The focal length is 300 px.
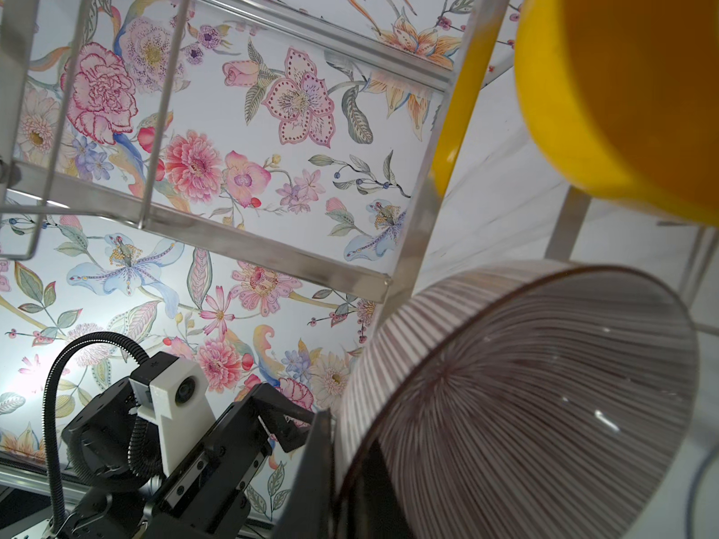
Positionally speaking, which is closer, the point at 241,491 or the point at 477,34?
the point at 477,34

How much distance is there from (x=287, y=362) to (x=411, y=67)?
0.631m

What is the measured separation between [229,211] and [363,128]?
0.320m

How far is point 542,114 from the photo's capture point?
0.094 m

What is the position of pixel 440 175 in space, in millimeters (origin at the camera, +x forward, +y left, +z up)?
(139, -36, 41)

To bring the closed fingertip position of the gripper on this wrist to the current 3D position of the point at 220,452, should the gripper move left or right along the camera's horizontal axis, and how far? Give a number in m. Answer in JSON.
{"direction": "left", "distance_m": 0.113}

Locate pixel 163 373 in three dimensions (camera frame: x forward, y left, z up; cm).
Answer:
(22.5, 15.1, -7.5)

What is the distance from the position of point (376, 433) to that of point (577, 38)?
10.0 cm

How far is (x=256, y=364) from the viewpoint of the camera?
2.240ft

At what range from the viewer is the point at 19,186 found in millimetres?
116

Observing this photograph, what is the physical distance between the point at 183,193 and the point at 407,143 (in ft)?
1.551

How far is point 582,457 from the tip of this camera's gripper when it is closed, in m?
0.096

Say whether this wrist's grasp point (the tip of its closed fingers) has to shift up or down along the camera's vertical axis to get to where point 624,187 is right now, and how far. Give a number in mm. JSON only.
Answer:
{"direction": "up", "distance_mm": 67}

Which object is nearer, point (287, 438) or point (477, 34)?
point (477, 34)

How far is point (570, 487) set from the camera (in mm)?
120

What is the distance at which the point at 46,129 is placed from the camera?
1.756ft

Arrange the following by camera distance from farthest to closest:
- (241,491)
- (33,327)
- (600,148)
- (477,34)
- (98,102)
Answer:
(33,327) > (98,102) > (241,491) > (477,34) > (600,148)

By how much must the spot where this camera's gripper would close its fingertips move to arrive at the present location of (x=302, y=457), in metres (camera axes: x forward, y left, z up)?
(-0.022, 0.006, 0.003)

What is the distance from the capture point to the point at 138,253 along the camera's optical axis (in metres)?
0.604

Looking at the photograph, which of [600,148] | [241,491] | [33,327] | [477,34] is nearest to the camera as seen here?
[600,148]

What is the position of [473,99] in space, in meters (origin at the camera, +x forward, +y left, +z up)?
(0.134, -0.050, 0.071)

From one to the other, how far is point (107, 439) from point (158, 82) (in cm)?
58.3

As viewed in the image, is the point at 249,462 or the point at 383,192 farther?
the point at 383,192

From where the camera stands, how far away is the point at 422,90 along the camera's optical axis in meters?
0.601

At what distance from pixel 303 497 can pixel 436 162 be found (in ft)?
0.412

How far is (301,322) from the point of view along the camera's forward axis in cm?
67.5

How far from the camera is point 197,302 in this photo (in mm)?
640
